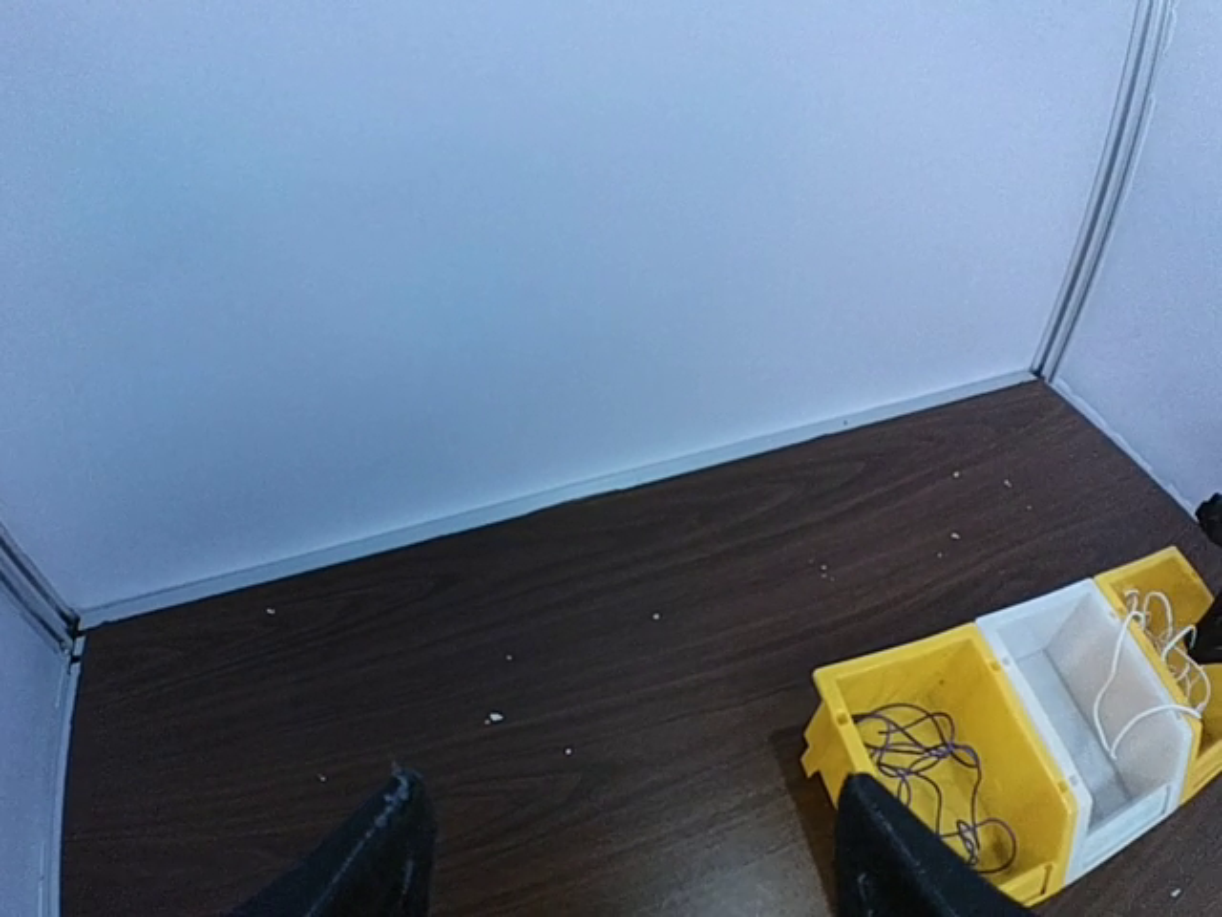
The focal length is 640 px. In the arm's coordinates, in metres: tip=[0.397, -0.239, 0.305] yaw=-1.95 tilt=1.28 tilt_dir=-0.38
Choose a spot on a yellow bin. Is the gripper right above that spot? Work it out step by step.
Yellow bin: at (948, 673)
Where the gripper would land: below the image
Error right in the image ≈ 0.208 m
Error up in the image ≈ 0.168 m
Image right, in the arm's axes = (cos(yaw), sin(yaw)) = (cos(-1.95), sin(-1.95)) = (-0.370, -0.929)
Image up, in the arm's axes = (-sin(yaw), cos(yaw)) = (0.929, -0.370)
Move = error right × image right + error up × image up = 0.208 × (-0.370, -0.929) + 0.168 × (0.929, -0.370) = (0.079, -0.255) m
Target = tip + move = (0.397, -0.239) + (0.079, -0.255) = (0.476, -0.494) m
Length of the move = √(0.079² + (-0.255)²) = 0.267 m
Lined up (within 0.02 m)? 0.267 ≥ 0.02, so no
